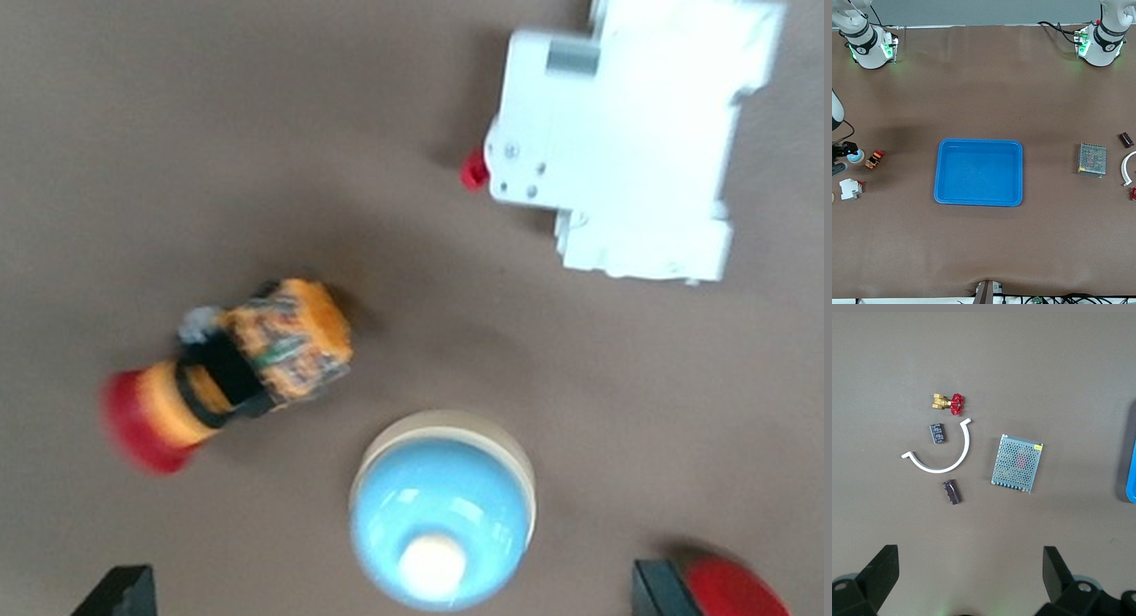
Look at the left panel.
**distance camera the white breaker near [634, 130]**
20.7 cm

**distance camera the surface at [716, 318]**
25.6 cm

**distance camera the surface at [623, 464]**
27.8 cm

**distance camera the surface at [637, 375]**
26.7 cm

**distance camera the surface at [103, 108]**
26.0 cm

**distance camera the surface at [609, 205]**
21.4 cm

